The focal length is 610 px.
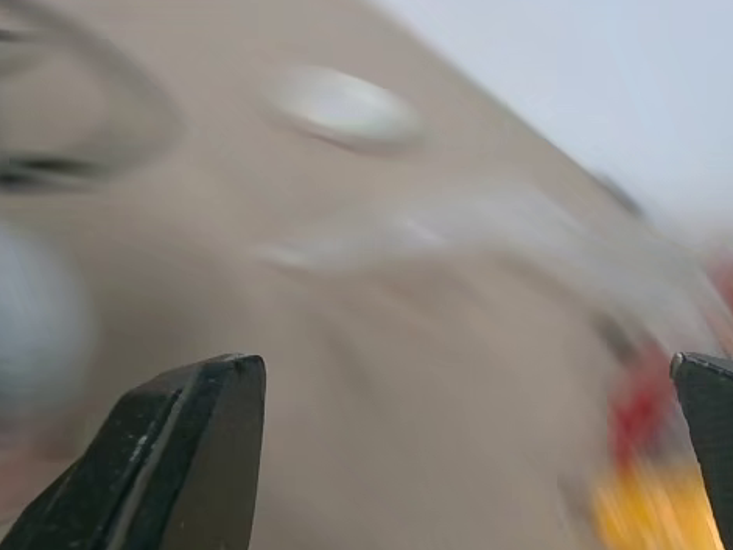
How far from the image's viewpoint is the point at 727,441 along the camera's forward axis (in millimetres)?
81

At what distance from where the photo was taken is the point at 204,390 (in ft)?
0.248

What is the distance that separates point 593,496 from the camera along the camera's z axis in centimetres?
30.3

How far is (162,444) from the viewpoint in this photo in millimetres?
66

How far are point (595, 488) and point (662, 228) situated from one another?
0.336 metres

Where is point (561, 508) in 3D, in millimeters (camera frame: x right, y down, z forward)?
(98, 117, 294)

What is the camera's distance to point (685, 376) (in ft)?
0.309

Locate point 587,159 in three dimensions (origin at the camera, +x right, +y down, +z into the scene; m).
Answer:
(0.223, -0.116, 0.608)

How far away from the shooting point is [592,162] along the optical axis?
605mm

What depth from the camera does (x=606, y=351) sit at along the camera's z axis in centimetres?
39.5

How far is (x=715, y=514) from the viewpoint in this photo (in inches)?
3.31

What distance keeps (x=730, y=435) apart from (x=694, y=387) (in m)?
0.012

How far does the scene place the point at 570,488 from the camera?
0.305 meters

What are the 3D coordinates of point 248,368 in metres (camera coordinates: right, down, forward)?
(-0.017, 0.014, 0.091)
